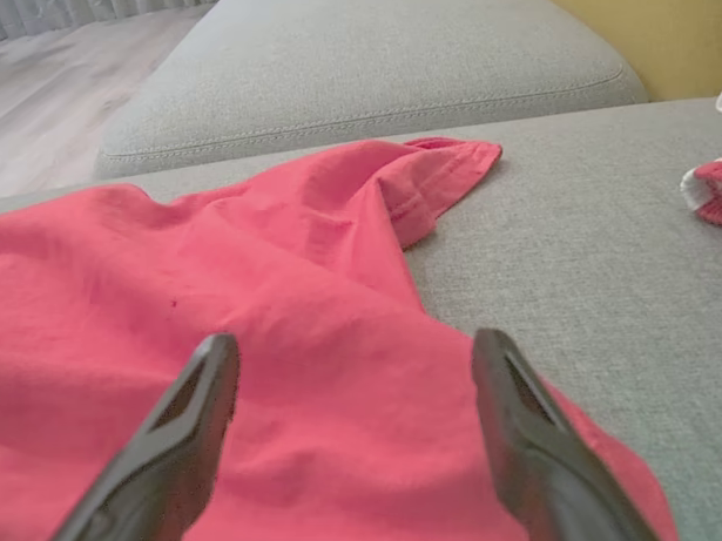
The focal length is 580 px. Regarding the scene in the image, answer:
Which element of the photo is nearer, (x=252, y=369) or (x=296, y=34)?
(x=252, y=369)

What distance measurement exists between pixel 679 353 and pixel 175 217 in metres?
0.209

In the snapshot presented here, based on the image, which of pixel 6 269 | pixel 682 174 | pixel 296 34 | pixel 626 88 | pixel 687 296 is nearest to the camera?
pixel 687 296

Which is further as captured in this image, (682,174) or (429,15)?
(429,15)

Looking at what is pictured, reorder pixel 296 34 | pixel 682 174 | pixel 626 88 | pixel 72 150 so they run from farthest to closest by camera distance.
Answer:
pixel 72 150 > pixel 296 34 > pixel 626 88 > pixel 682 174

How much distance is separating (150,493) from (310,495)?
3.26 inches

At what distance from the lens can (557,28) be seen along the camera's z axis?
0.631 m

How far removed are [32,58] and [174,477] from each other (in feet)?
11.080

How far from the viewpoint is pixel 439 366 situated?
0.160m

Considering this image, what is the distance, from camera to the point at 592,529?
6.8 cm

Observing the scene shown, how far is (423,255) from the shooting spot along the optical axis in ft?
0.801

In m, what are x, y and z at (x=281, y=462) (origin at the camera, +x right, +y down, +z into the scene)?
(-0.021, 0.052, 0.153)

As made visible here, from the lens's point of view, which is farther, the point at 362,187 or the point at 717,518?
the point at 362,187

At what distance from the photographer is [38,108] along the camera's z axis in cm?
206.2

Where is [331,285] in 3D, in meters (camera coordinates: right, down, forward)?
(-0.009, 0.005, 0.177)

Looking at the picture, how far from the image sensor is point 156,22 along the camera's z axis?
10.244ft

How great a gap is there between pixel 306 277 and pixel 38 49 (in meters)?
3.454

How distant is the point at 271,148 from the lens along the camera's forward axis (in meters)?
0.555

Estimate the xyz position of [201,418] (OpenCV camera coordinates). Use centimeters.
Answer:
(-2.4, 2.3, 8.6)

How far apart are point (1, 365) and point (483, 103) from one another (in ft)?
1.557

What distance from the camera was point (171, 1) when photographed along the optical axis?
3.429 metres

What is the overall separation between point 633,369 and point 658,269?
2.23 inches

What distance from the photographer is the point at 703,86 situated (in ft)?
1.710
